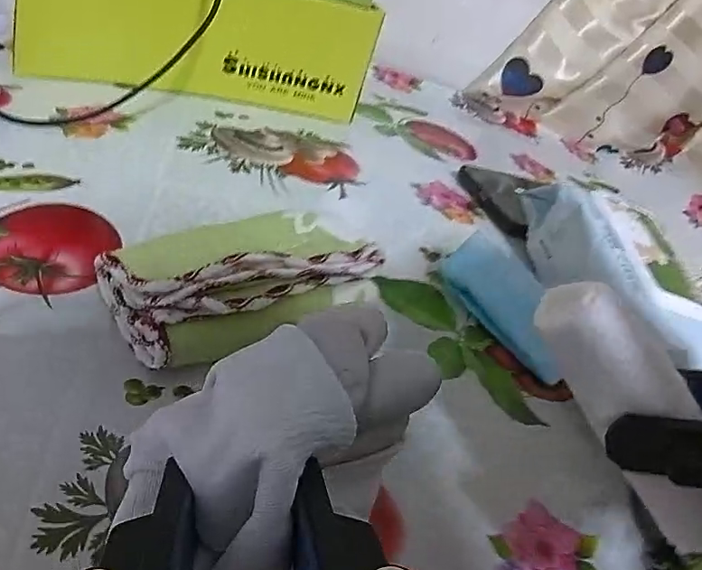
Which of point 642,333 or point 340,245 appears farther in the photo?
point 340,245

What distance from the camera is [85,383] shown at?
0.180 metres

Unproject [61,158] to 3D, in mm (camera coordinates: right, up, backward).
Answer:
(-160, 76, -279)

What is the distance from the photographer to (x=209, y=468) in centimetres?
10.0

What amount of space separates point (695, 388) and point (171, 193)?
259mm

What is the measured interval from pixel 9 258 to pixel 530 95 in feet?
1.832

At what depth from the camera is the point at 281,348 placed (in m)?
0.133

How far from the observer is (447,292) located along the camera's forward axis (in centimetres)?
29.9

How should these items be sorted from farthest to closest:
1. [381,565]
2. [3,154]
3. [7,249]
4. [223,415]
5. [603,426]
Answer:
1. [3,154]
2. [7,249]
3. [603,426]
4. [223,415]
5. [381,565]

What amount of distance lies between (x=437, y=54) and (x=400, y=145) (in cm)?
21.6

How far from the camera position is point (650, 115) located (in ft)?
1.942

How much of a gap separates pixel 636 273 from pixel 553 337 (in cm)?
13.7

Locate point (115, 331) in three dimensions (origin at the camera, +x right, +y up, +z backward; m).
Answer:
(-0.092, -0.018, -0.203)

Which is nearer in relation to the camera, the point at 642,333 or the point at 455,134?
the point at 642,333

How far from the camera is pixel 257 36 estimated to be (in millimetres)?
374

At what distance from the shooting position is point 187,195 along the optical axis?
0.288 metres

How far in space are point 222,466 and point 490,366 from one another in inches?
7.40

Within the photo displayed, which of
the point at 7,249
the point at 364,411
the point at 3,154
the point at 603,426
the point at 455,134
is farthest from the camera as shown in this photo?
the point at 455,134

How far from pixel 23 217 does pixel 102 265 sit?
82 millimetres

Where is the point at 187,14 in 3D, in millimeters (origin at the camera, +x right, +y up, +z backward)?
(-107, 196, -352)

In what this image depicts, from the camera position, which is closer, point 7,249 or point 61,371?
point 61,371

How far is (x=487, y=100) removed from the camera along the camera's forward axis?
23.77 inches

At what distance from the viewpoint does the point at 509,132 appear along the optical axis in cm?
57.9
